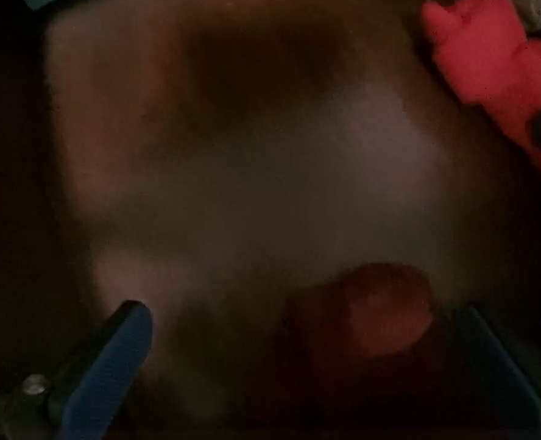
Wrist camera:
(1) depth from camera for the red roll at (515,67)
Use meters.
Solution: 0.144 meters
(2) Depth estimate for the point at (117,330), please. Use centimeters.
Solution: 9.7 centimeters
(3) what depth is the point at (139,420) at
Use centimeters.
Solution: 15.6 centimeters
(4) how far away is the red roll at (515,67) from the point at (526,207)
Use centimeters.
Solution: 7.6 centimeters
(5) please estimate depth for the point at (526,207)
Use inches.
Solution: 6.7 inches
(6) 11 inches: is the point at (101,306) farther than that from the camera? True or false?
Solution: false
